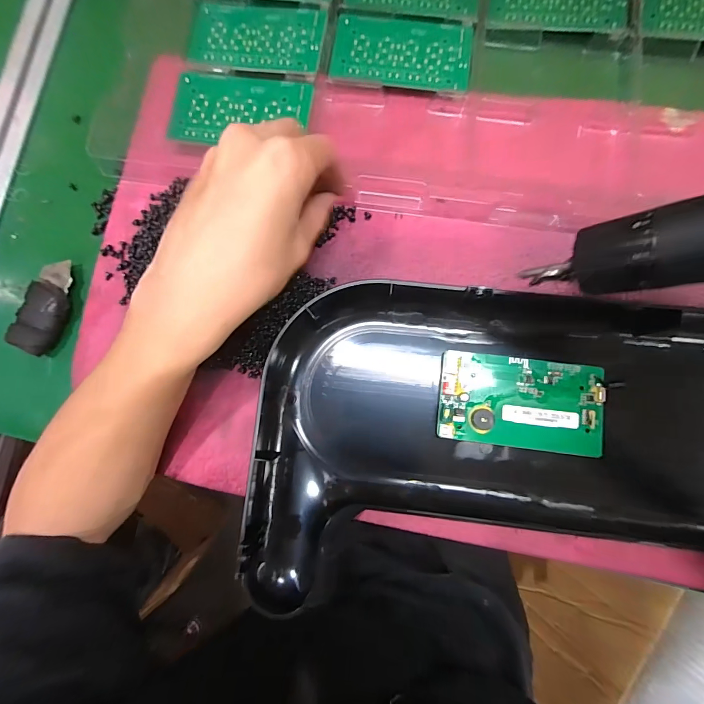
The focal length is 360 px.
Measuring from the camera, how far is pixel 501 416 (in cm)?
24.9

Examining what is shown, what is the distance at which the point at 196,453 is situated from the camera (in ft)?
0.839

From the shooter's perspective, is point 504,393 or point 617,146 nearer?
point 504,393

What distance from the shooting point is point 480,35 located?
0.965ft

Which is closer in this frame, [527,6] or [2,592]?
[2,592]

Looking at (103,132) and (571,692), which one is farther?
(571,692)

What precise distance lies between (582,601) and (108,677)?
0.593m

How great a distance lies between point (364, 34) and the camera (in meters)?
0.291

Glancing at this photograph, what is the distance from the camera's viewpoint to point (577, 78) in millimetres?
294

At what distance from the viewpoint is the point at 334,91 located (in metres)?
0.282

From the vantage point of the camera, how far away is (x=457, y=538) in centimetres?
24.5

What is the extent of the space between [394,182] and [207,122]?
15.0 centimetres

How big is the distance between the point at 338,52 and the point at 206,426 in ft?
0.997

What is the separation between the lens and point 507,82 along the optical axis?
290 millimetres

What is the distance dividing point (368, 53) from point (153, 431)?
318 mm

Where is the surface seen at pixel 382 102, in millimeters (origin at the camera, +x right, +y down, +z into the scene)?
(23, -191, 284)

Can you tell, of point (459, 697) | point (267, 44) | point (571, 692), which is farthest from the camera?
point (571, 692)

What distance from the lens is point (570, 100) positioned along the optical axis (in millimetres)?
288

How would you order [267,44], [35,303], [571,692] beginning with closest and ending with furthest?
[35,303]
[267,44]
[571,692]

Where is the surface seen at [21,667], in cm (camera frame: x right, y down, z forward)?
(-17.5, 16.7, 18.3)

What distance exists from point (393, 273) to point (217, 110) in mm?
184

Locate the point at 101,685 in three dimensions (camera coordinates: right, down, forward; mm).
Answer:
(-142, 190, 198)

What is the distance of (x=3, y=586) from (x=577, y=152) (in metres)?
0.476
